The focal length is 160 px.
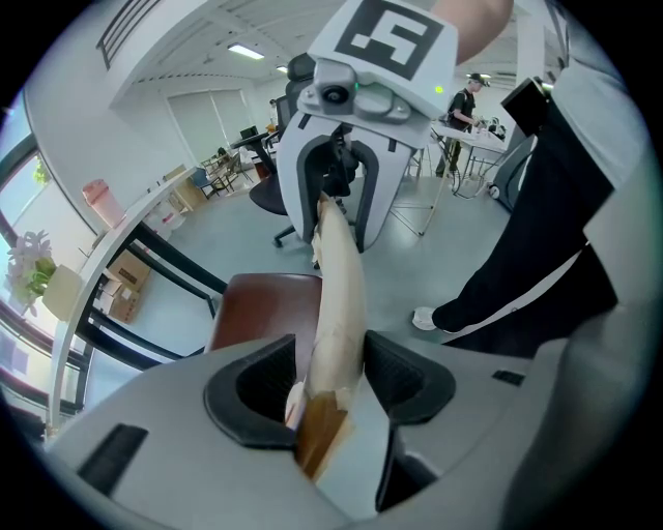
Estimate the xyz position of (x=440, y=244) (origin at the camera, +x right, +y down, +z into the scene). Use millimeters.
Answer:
(778, -107, 937)

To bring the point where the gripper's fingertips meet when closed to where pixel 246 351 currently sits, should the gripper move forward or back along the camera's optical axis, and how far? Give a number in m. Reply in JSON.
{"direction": "back", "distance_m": 0.045}

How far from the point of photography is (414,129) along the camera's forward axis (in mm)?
88

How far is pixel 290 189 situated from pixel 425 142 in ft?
0.375

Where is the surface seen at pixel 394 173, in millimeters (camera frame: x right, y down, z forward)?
(51, -67, 105)

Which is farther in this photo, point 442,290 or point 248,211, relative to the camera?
point 248,211

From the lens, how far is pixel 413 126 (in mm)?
87

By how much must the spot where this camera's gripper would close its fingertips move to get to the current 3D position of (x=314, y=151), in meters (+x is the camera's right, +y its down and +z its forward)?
(-0.019, -0.144, 0.005)

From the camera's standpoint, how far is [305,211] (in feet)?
0.413

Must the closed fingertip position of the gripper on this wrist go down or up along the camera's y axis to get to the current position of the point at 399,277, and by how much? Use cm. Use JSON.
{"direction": "down", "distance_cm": 5.0}

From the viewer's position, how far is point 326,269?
0.100m

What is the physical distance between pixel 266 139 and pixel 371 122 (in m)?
1.462

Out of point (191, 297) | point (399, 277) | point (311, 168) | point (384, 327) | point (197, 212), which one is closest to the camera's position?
point (311, 168)

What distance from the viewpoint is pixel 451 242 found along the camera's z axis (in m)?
0.934

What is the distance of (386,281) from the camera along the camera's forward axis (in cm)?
86.1

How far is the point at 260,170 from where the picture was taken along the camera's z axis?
166.7cm

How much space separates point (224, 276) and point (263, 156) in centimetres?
93.3

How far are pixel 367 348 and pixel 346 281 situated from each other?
1.71 inches

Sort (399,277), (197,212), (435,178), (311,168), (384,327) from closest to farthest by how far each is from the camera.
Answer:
(311,168) < (384,327) < (399,277) < (435,178) < (197,212)

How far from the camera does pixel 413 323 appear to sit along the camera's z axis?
0.675 m

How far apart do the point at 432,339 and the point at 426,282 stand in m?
0.321

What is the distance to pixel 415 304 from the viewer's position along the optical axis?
0.750 meters

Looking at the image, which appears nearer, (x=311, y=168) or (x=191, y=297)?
(x=311, y=168)

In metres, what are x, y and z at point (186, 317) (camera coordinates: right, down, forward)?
(-1.085, 0.440, 0.913)

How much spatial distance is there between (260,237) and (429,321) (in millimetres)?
1362

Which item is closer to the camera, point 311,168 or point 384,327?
point 311,168

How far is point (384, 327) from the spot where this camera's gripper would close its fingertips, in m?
0.723
